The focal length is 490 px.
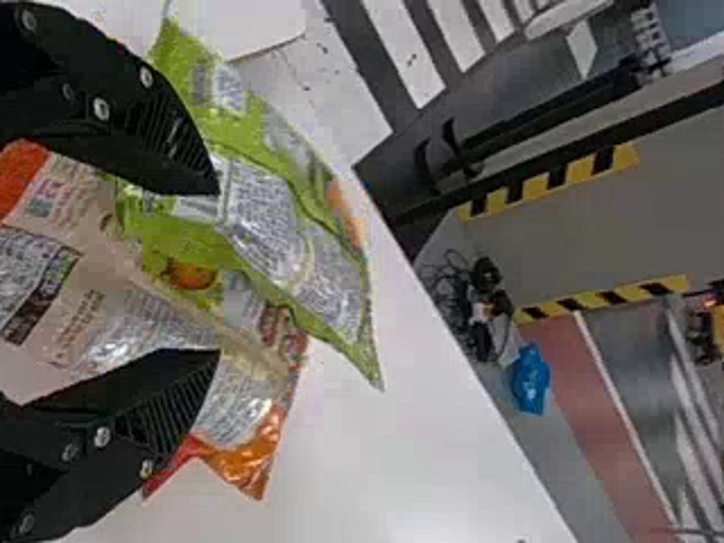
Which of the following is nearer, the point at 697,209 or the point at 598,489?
the point at 697,209

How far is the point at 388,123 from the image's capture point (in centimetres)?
207.9

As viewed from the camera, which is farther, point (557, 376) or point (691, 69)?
point (557, 376)

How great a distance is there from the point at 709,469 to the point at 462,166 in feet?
19.647

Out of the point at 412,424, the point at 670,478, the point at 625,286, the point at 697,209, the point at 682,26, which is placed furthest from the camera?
the point at 682,26

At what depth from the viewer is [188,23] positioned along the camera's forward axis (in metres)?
0.406

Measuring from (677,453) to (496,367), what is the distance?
3703 mm

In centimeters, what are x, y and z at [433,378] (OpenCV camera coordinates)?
(9.1, 13.7, 62.6)

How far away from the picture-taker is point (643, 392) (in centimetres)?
416.4

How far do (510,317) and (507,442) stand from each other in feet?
5.767

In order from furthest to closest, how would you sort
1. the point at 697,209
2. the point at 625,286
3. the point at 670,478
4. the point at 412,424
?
1. the point at 670,478
2. the point at 625,286
3. the point at 697,209
4. the point at 412,424

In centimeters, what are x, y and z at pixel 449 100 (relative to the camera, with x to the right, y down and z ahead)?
(46.9, -91.9, 262.0)

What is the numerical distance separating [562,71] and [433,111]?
10.796ft

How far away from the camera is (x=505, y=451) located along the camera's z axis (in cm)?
71.0

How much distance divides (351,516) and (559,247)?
1.977m

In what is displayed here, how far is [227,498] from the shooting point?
399 mm

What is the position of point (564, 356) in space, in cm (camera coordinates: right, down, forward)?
(122.8, 51.5, 293.8)

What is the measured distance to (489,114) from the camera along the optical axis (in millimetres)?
3041

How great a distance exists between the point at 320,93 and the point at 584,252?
1329 mm

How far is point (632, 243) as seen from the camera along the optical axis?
2035 millimetres

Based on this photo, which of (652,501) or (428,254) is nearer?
(428,254)

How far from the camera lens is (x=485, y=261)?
237.1 centimetres

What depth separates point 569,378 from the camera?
292.3cm
